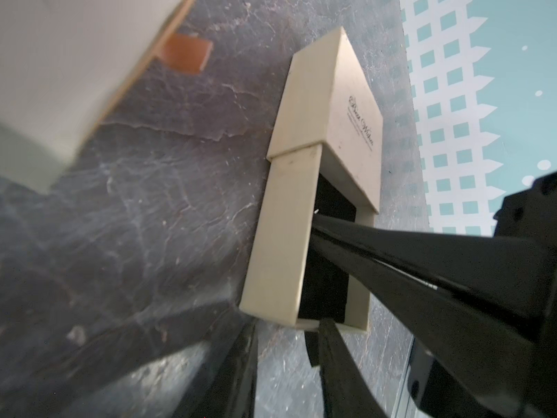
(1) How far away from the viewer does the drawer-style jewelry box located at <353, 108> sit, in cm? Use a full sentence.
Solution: The camera sees the drawer-style jewelry box located at <353, 108> at a depth of 13.5cm.
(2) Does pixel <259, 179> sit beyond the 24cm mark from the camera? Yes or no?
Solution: no
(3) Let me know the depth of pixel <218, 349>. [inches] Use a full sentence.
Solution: Pixel <218, 349> sits 3.7in from the camera.
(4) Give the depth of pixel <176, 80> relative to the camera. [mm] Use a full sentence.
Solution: Relative to the camera, pixel <176, 80> sits at a depth of 89mm.
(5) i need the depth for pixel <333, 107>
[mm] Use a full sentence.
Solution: In camera coordinates, pixel <333, 107> has a depth of 113mm.
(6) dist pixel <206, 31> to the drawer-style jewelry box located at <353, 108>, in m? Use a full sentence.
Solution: The real-world distance between pixel <206, 31> and the drawer-style jewelry box located at <353, 108> is approximately 0.085m.
